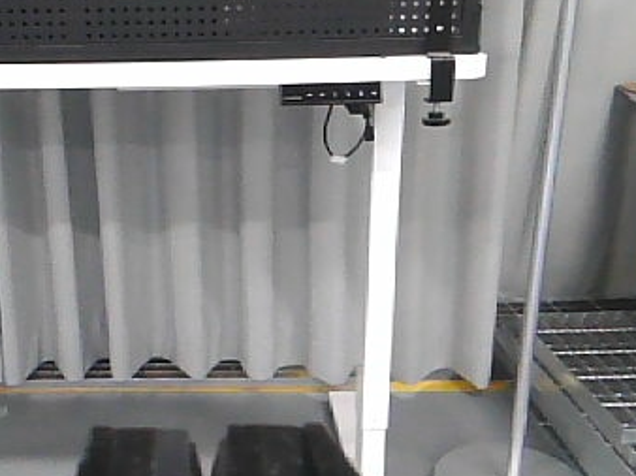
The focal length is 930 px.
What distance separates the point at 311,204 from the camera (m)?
1.99 meters.
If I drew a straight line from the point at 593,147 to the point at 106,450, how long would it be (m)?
2.19 meters.
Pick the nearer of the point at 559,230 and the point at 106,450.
The point at 106,450.
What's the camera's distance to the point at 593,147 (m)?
2.18 meters.
